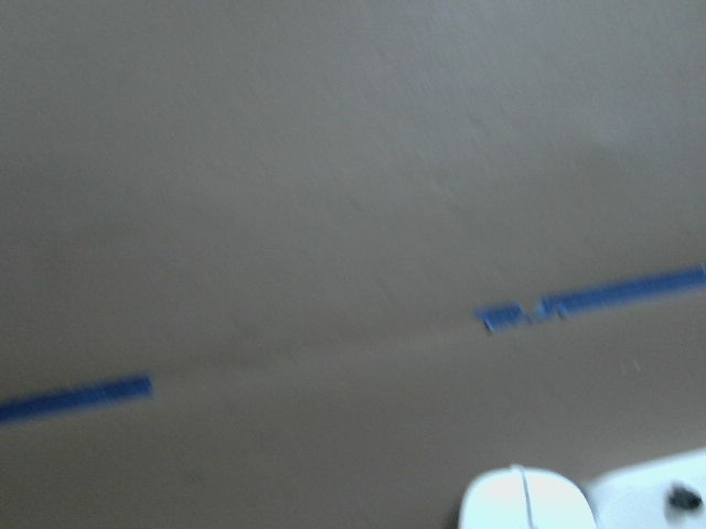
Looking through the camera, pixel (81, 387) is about 22.1 cm away.
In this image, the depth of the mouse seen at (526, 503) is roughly 21.0 cm.
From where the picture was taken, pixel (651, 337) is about 23.4 cm away.
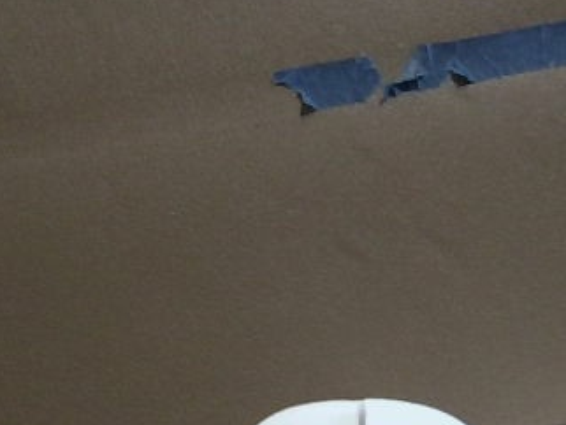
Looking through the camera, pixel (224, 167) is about 17.5 cm away.
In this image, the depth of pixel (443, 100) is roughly 17.8 cm.
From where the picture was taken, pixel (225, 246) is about 17.3 cm away.
